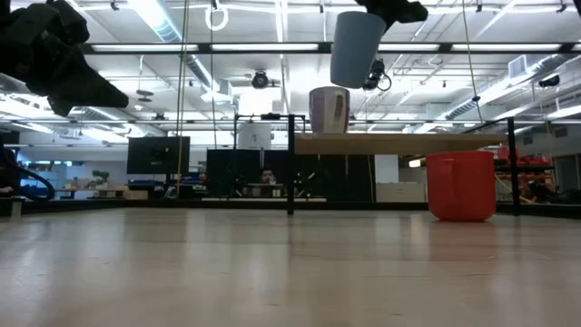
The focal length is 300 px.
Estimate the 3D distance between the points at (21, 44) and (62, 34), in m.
0.11
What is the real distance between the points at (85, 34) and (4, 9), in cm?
8.8
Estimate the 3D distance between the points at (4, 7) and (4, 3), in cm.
1.1
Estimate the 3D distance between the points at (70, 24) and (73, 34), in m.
0.02
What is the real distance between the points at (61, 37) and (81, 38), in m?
0.03
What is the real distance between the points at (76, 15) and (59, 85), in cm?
9.9
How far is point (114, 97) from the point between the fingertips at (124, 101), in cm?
1.7
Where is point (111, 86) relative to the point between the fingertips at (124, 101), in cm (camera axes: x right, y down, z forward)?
-0.7, -1.5, -1.8
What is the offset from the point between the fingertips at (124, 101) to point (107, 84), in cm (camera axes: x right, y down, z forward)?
-1.1, -1.8, -2.0
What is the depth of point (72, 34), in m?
0.39
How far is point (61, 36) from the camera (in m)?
0.37
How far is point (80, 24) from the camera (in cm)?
38.4
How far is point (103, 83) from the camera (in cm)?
37.3
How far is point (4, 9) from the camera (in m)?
0.37
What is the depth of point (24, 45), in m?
0.28
